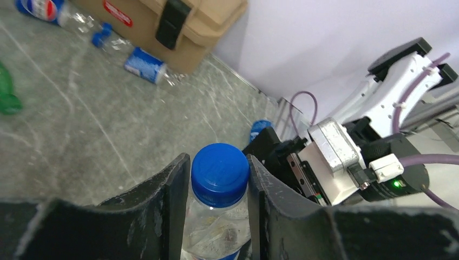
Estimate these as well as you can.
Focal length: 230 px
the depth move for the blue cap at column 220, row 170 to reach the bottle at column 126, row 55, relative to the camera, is farther
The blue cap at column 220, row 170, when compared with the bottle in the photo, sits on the right.
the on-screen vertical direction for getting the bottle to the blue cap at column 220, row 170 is down
